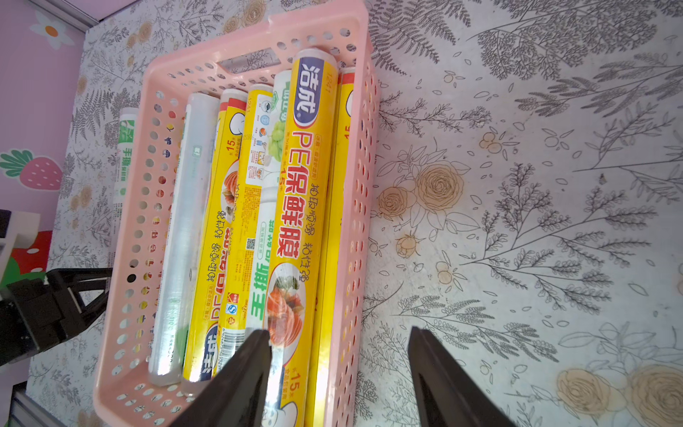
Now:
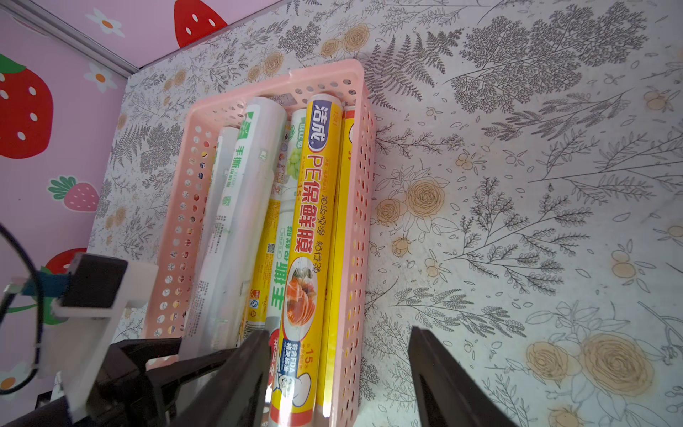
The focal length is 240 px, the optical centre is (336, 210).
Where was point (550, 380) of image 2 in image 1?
[585, 414]
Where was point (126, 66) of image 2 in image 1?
[83, 17]
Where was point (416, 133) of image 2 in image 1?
[430, 105]
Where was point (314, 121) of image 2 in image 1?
[301, 85]
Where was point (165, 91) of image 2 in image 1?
[128, 49]
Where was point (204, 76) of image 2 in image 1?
[173, 30]
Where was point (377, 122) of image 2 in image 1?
[381, 90]
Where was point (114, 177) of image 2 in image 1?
[77, 151]
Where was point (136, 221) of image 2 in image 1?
[103, 203]
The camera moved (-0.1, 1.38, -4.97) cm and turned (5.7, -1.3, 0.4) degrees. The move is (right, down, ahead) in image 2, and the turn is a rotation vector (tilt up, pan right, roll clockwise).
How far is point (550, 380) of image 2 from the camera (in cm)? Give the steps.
Same point in image 1: (585, 414)
Lens distortion: small, but non-square pixels can throw off triangulation
Depth by eye ≈ 19.3 cm
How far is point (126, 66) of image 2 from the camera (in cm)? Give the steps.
Same point in image 1: (83, 17)
Lens distortion: small, but non-square pixels can throw off triangulation
Depth by eye ≈ 62.8 cm
